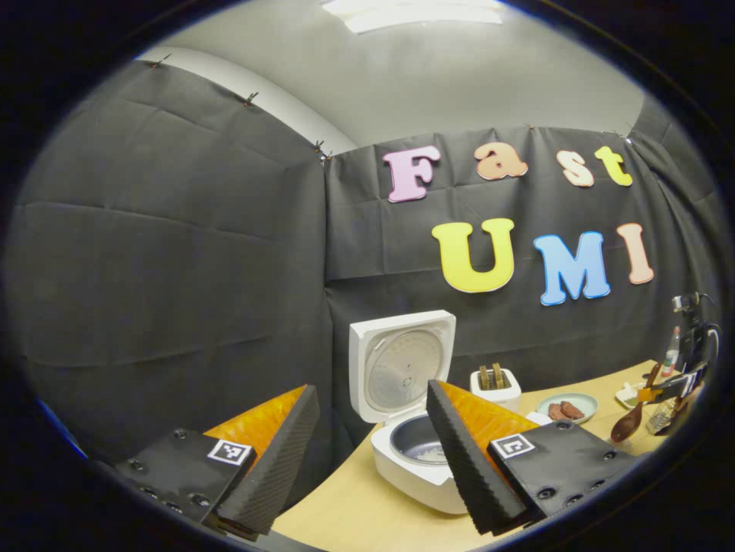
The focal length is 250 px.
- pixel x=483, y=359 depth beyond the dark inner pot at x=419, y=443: 420 millimeters
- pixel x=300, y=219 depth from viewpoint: 1114 millimeters
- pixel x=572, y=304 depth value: 731 millimeters
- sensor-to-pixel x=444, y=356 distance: 534 millimeters
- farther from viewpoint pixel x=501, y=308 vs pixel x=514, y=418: pixel x=501, y=308
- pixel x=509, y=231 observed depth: 902 millimeters
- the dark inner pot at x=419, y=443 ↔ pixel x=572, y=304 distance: 830 millimeters
